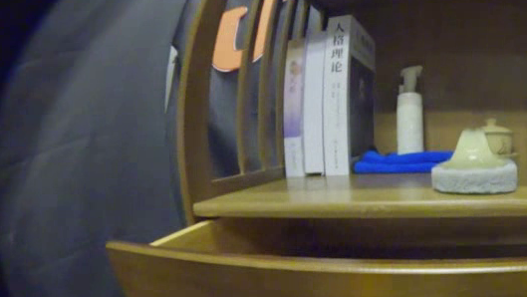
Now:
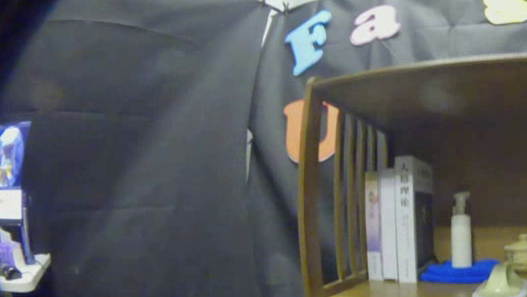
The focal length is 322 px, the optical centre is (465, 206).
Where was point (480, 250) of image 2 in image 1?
[434, 138]
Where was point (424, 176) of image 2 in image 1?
[364, 46]
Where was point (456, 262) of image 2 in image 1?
[403, 148]
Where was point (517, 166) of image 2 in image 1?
[480, 44]
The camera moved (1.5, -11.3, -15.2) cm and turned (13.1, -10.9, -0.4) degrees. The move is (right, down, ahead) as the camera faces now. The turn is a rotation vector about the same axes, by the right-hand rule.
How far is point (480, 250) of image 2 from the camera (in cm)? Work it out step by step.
Same point in image 1: (434, 138)
Lens distortion: too large to triangulate
Estimated depth ≈ 72.9 cm
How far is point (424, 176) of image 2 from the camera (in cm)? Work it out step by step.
Same point in image 1: (364, 46)
Lens distortion: too large to triangulate
Estimated depth ≈ 67.3 cm
